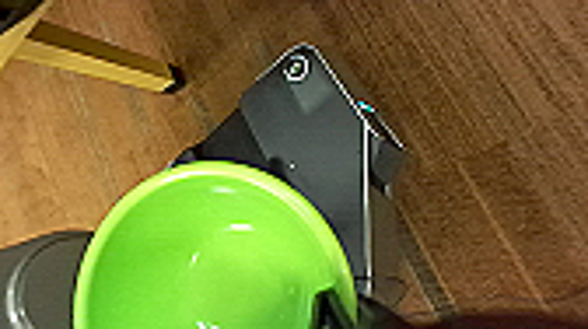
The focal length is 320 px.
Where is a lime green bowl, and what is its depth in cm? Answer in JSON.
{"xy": [215, 253], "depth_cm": 18.3}
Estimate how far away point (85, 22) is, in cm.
142.8
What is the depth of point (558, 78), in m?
0.704
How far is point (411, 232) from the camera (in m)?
0.848
